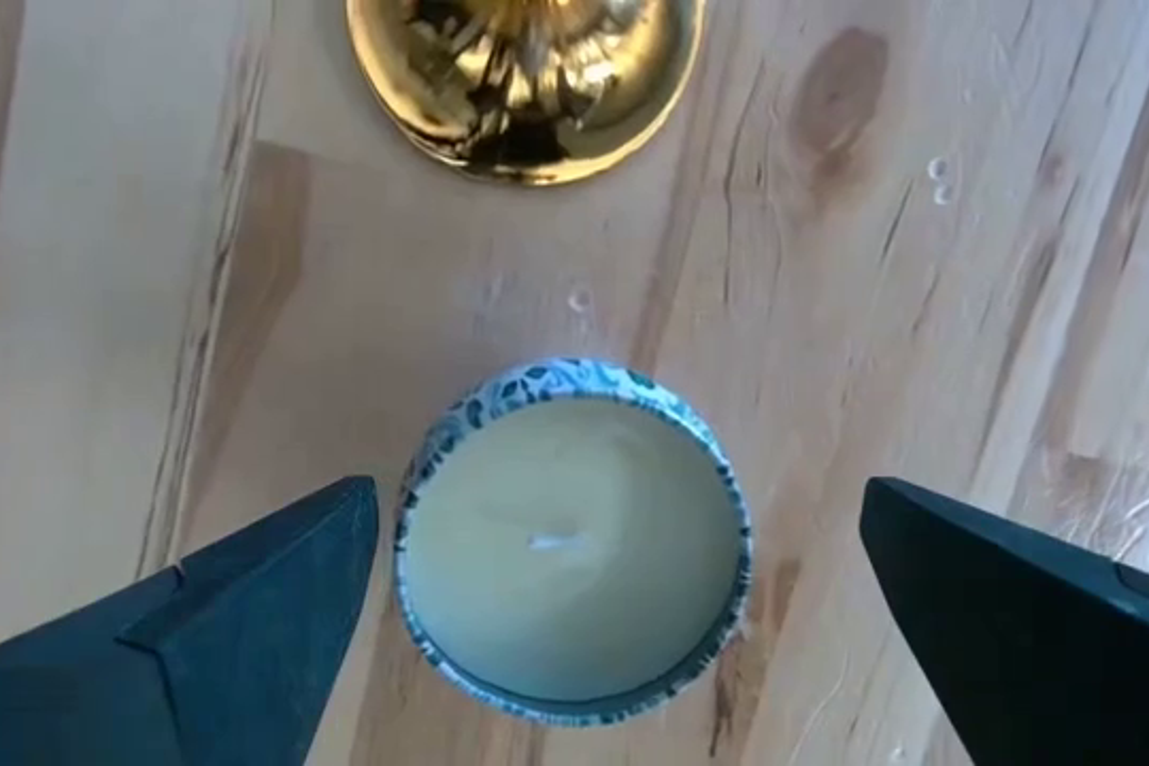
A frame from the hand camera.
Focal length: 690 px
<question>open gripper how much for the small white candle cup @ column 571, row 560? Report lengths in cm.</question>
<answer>5.9</answer>
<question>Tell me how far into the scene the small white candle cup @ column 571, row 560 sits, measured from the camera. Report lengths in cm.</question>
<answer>12.1</answer>
